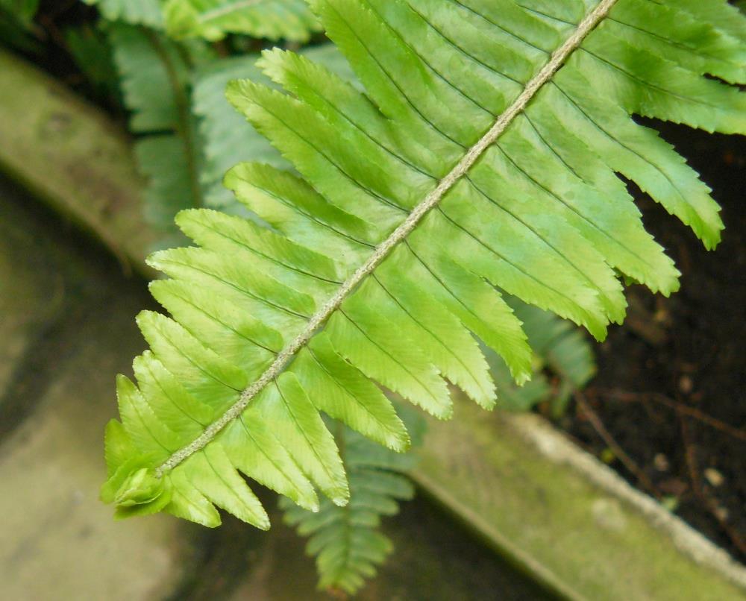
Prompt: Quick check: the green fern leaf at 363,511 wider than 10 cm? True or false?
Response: False

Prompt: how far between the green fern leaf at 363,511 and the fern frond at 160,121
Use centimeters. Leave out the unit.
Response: 23.9

